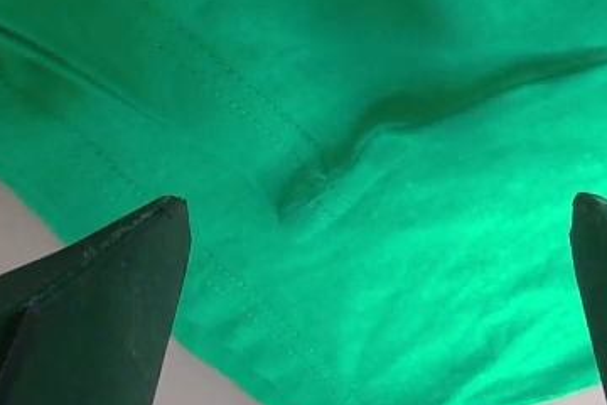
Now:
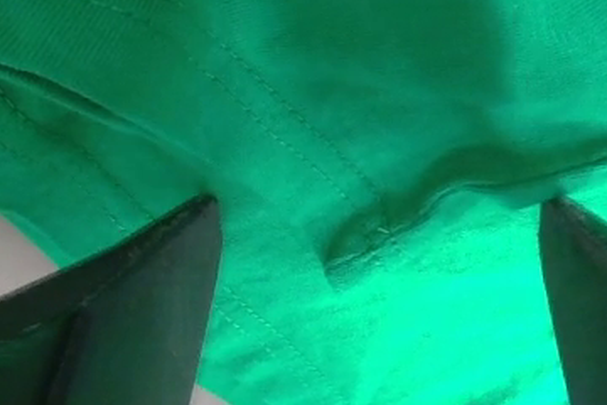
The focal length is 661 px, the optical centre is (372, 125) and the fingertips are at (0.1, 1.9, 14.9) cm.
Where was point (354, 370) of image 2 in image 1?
[334, 335]
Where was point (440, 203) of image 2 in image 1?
[368, 147]
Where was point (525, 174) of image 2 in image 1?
[437, 113]
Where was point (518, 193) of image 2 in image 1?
[436, 132]
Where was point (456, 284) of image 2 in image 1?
[411, 238]
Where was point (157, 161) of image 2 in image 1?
[131, 128]
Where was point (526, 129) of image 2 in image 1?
[432, 70]
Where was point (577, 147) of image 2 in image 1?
[479, 84]
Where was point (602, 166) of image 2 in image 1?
[499, 98]
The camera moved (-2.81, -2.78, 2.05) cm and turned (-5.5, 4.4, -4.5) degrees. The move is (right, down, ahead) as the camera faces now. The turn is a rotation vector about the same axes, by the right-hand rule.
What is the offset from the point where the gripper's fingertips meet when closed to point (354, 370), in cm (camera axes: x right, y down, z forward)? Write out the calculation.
Same point in image 1: (334, 335)
Lens distortion: small
Corrected for the turn = (334, 335) rotated by (5.5, -4.4, 4.5) degrees = (271, 263)
Parallax in y = 263 - 370 = -107 px
Pixels from centre = 263 - 125 = 138 px
Depth = (focal length × move down - pixels from centre × move ahead) / parallax = (661 × (-2.78) - 138 × 2.05) / (-107) = (-1837.58 - 282.9) / (-107) = -2120.48 / (-107) = 19.8 cm
Right of the camera = (x - centre x) × depth / focal length = (354 - 372) × 19.8 / 661 = -0.5 cm
Down from the camera = (y - centre y) × depth / focal length = (370 - 125) × 19.8 / 661 = 7.3 cm
Offset = (right, down, depth) - fingertips = (-0.5, 7.3, 19.8) - (0.1, 1.9, 14.9) = (-0.6, 5.4, 4.9) cm
If I closed now, would that point be between the fingertips? no
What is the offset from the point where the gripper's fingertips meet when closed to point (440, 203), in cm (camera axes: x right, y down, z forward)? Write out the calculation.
Same point in image 1: (368, 147)
Lens distortion: small
Corrected for the turn = (368, 147) rotated by (5.5, -4.4, 4.5) degrees = (318, 81)
Parallax in x = 318 - 440 = -122 px
Pixels from centre = 318 - 372 = -54 px
Depth = (focal length × move right - pixels from centre × move ahead) / parallax = (661 × (-2.81) - (-54) × 2.05) / (-122) = (-1857.41 - (-110.7)) / (-122) = -1746.71 / (-122) = 14.3 cm
Right of the camera = (x - centre x) × depth / focal length = (440 - 372) × 14.3 / 661 = 1.5 cm
Down from the camera = (y - centre y) × depth / focal length = (203 - 125) × 14.3 / 661 = 1.7 cm
Offset = (right, down, depth) - fingertips = (1.5, 1.7, 14.3) - (0.1, 1.9, 14.9) = (1.4, -0.2, -0.6) cm
If I closed now, would that point be between the fingertips? yes
